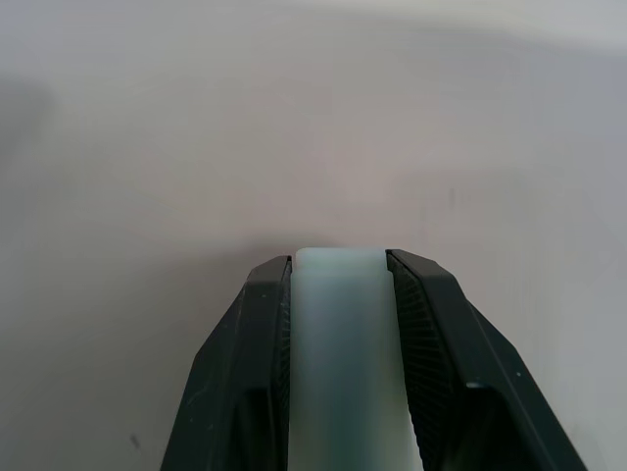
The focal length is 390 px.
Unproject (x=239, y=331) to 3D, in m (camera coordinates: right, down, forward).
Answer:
(-0.011, 0.016, 0.064)

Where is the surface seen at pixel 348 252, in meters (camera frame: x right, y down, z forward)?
(0.009, 0.004, 0.091)

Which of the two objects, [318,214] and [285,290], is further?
[318,214]

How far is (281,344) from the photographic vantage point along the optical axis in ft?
0.205

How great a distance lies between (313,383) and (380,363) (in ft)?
0.045

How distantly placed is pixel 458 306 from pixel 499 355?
0.033 feet

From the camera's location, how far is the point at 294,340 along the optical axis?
78 mm

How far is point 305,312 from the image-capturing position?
0.080 metres

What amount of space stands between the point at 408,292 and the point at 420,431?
25 mm

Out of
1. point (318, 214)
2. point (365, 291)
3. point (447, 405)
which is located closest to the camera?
point (447, 405)

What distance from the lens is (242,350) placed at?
0.202 feet

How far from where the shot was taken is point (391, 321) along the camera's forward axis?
8.1 cm

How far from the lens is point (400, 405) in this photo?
0.074 m

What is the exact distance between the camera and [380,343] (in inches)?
3.08

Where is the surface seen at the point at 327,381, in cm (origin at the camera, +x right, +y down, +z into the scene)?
(0.4, 2.8, 7.5)

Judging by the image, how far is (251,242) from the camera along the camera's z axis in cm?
11.2

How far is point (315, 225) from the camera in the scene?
0.118m

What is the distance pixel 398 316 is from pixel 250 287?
1.26 inches

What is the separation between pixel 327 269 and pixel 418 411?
33 millimetres

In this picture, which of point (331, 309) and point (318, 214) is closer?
point (331, 309)

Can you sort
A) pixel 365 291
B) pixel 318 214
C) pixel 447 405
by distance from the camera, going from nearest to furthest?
pixel 447 405
pixel 365 291
pixel 318 214

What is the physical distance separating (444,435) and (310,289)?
0.120 feet
